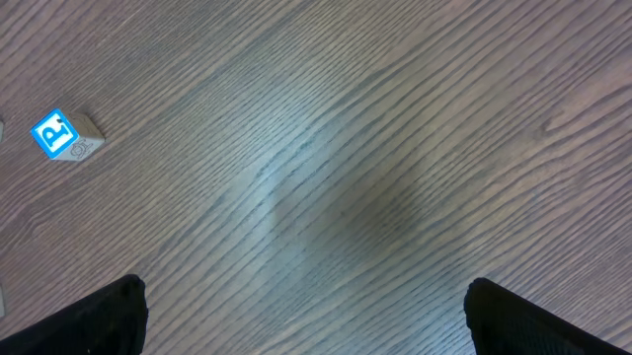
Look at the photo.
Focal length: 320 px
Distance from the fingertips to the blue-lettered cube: 10.1in.
